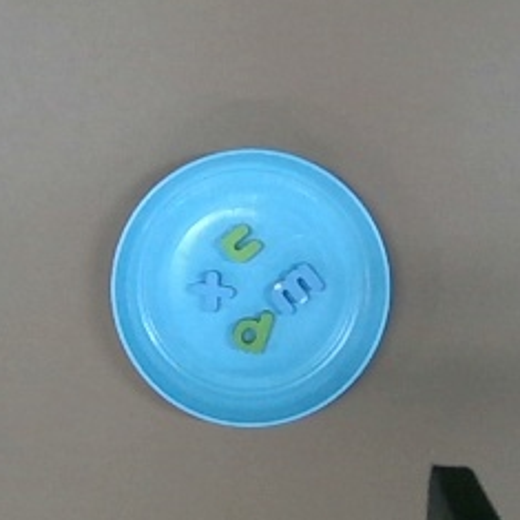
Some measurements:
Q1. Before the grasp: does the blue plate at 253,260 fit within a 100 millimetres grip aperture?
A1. no

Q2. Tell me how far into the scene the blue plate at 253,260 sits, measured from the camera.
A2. 0.632 metres

